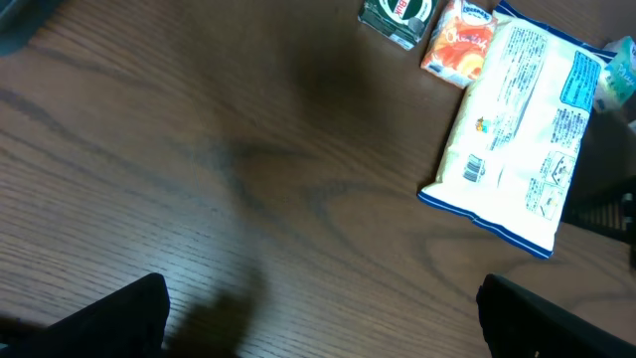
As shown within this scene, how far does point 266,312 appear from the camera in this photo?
0.272 m

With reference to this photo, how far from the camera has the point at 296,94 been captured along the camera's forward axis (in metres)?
0.289

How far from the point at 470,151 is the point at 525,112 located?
6.5cm

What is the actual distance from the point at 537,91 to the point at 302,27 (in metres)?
0.228

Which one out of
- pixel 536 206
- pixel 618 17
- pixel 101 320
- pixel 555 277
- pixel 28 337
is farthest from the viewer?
pixel 618 17

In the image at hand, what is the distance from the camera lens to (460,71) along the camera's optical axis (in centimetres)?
30.3

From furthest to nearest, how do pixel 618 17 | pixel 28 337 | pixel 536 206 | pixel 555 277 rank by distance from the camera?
pixel 618 17
pixel 555 277
pixel 536 206
pixel 28 337

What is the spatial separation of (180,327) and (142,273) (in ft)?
0.171

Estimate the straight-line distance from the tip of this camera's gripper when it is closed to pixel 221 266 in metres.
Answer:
0.191

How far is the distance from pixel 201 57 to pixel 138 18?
5.6 cm

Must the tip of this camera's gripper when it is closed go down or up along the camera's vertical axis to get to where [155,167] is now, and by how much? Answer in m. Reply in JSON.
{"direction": "up", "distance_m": 0.044}

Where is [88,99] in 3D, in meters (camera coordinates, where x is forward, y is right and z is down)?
(0.248, -0.179, -0.062)

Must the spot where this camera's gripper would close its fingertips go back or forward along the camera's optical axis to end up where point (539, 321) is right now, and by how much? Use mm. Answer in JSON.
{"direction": "back", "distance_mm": 27}

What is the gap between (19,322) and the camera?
0.228m

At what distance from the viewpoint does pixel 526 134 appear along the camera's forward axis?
29.8 centimetres

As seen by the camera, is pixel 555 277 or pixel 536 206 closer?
pixel 536 206

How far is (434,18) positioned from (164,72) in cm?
26.2

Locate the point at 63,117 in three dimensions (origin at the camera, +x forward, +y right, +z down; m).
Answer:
(0.243, -0.195, -0.047)

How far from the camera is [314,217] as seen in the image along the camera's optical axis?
0.287m

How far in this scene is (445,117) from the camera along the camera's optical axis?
327 mm

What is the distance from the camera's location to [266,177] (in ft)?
0.913

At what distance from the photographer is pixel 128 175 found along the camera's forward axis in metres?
0.251

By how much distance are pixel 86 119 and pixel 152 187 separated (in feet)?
0.232

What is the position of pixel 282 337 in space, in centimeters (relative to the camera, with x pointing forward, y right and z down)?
(27.4, -3.2, 13.4)

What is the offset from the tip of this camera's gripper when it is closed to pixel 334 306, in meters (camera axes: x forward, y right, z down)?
(0.191, 0.014, 0.079)

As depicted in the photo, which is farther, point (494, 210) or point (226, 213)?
point (494, 210)

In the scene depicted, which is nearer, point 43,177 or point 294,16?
point 43,177
